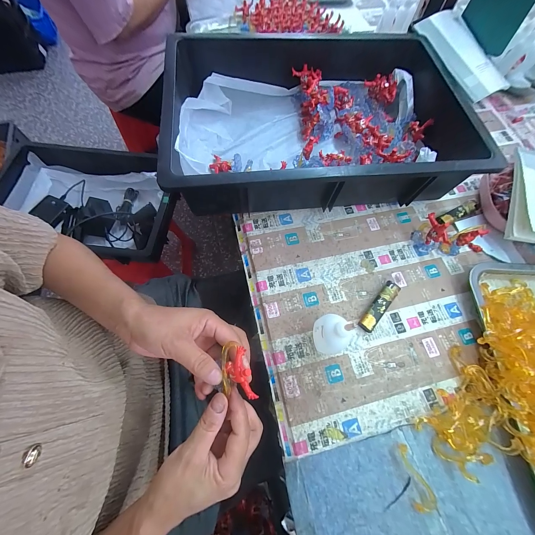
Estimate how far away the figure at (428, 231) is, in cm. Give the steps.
Edges: (430, 213), (430, 251)
True size ≈ 5.7 cm
Size in pixels = 251 - 213 = 38 px
Focal length ≈ 230 px
Distance = focal length * true size / size in pixels = 230 * 5.7 / 38 = 34.5 cm
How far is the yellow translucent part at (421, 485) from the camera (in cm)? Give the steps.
Edges: (405, 444), (423, 513)
True size ≈ 7.6 cm
Size in pixels = sqrt((423 - 405)^2 + (513 - 444)^2) = 71 px
Distance = focal length * true size / size in pixels = 230 * 7.6 / 71 = 24.6 cm
